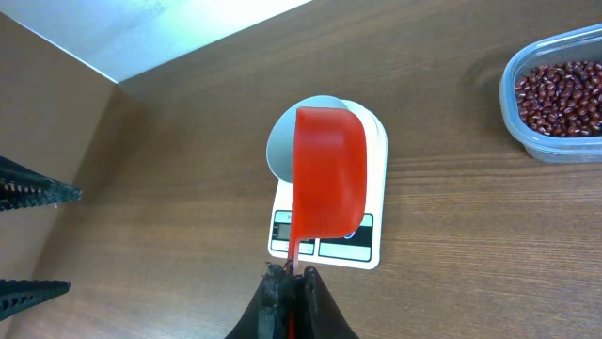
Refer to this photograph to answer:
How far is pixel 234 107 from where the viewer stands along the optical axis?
0.61m

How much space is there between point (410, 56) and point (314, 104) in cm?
17.4

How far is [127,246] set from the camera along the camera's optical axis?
0.61m

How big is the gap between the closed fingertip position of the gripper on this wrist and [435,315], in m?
0.28

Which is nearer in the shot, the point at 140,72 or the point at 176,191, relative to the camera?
the point at 176,191

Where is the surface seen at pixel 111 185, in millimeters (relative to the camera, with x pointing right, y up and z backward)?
(-458, -41, -744)

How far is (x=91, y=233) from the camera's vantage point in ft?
2.30

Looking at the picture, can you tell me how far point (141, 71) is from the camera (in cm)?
92.1

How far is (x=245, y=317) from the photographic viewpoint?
0.205ft

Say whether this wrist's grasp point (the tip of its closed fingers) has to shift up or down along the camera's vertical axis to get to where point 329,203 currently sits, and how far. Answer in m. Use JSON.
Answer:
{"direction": "up", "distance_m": 0.024}

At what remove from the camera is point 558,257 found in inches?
10.82

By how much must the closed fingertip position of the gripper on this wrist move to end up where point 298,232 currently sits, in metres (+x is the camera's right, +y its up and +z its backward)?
(0.000, 0.015, -0.004)

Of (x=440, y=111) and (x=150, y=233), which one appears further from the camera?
(x=150, y=233)

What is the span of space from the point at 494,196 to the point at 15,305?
16.97 inches

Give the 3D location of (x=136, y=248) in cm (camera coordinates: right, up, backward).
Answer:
(-31.6, -15.5, -59.4)

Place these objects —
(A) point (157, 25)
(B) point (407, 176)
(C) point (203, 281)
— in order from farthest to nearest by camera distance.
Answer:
(A) point (157, 25) > (C) point (203, 281) > (B) point (407, 176)

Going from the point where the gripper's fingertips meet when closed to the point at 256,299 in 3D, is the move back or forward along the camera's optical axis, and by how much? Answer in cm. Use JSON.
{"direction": "back", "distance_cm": 2.5}

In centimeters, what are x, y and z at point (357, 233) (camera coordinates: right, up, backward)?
(7.0, -7.5, -35.9)

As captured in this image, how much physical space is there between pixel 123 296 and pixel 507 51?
2.358 ft

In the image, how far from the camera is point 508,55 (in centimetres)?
37.3

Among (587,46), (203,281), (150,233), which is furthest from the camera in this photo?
(150,233)

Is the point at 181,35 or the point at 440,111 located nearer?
the point at 440,111

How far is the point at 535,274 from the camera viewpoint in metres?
0.28

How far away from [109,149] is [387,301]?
32.13 inches

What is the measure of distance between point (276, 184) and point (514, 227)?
1.015 ft

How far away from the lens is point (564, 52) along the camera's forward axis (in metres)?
0.28

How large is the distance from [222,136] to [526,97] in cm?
47.9
